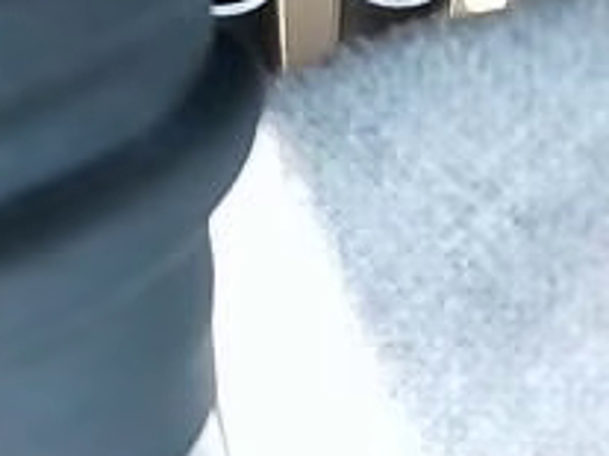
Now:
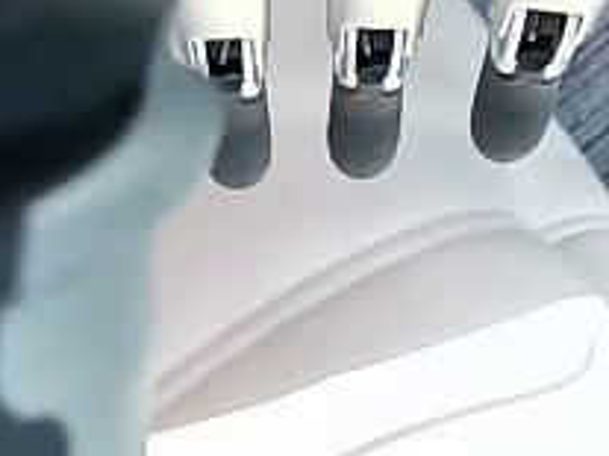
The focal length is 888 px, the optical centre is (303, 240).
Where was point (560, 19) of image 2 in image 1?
moved
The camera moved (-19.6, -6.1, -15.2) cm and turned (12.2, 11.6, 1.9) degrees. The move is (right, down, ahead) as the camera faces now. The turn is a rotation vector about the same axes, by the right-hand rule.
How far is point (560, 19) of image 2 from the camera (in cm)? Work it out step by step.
Match in image 1: it moved, so can't triangulate
Depth ≈ 13.5 cm
